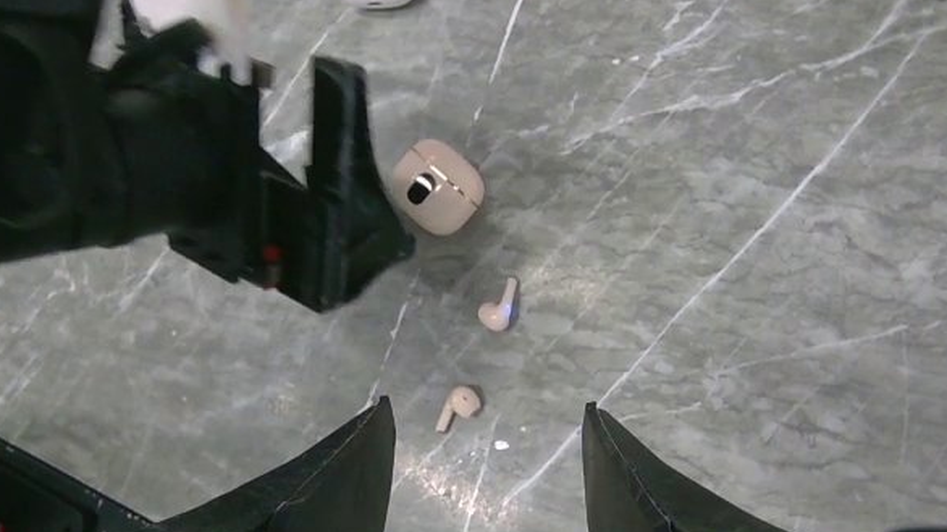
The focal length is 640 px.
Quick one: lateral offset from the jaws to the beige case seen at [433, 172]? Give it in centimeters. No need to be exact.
left 4
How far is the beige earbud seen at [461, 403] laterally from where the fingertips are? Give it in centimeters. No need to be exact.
left 2
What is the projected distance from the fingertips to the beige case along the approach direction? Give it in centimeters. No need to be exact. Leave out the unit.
22
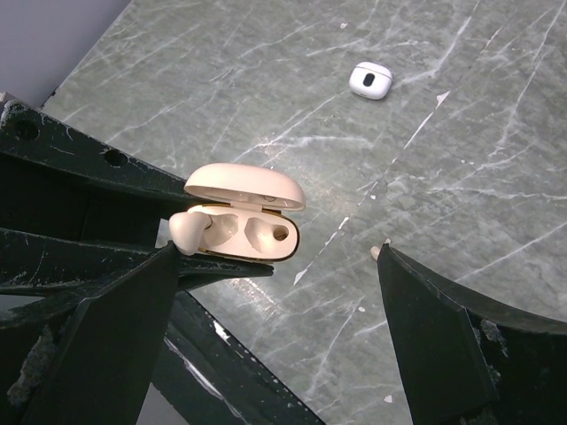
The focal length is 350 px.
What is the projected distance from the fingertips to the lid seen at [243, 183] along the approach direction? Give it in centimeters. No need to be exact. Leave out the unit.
2
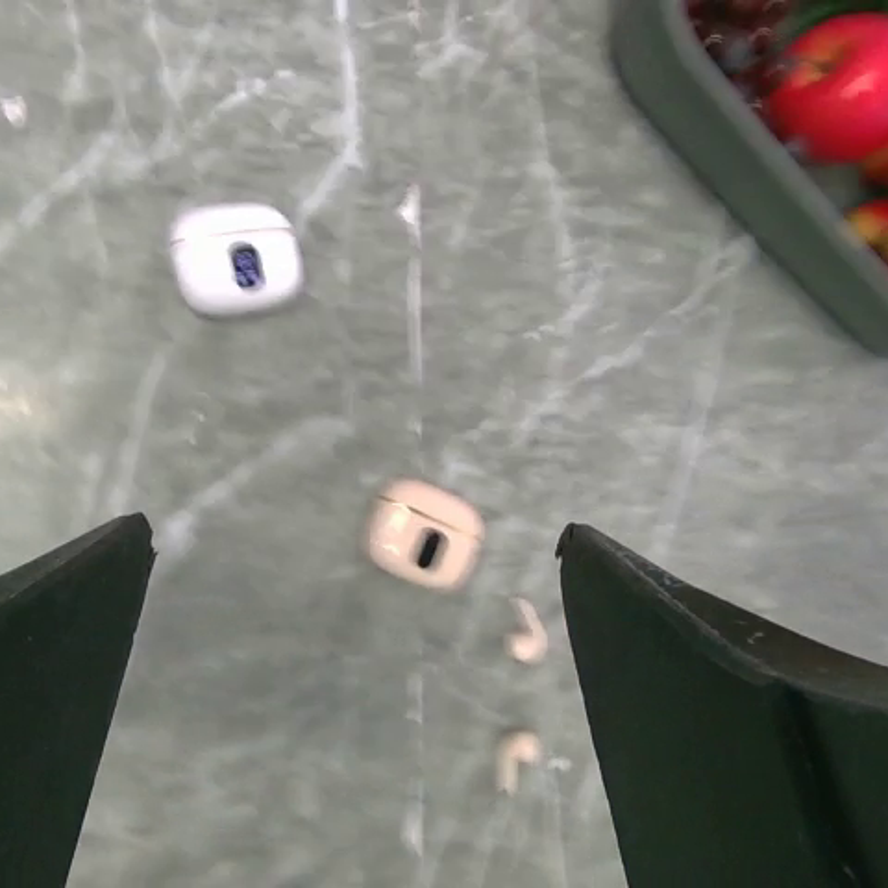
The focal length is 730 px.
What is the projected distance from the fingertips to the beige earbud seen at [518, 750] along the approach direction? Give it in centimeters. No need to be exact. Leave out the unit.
3
